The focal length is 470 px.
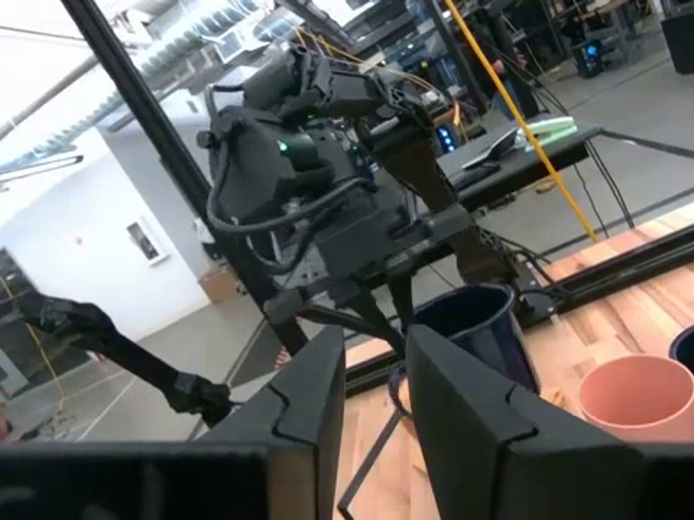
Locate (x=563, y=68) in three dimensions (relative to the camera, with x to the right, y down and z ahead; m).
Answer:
(2.663, -2.364, 5.758)

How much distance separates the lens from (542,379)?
2.159ft

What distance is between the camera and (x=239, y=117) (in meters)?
0.345

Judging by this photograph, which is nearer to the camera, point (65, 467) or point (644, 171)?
point (65, 467)

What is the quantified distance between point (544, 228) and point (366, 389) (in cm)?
273.2

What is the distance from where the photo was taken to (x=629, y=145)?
12.224 feet

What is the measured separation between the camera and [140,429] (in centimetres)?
358.0

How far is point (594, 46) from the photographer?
560.9 cm

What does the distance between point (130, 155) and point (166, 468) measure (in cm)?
578.5

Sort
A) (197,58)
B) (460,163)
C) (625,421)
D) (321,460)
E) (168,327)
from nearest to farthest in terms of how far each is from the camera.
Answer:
(321,460)
(625,421)
(460,163)
(197,58)
(168,327)

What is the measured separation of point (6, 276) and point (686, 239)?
19.816 feet

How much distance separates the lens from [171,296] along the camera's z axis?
18.040 ft

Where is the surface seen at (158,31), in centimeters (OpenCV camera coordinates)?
(-182.4, -221.5, 443.3)

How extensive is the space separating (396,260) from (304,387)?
31.8 cm

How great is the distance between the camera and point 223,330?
15.876ft

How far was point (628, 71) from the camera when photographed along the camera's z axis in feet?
17.963

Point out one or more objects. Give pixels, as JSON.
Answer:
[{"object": "mug", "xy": [483, 335]}]

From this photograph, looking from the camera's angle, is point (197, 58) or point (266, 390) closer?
point (266, 390)
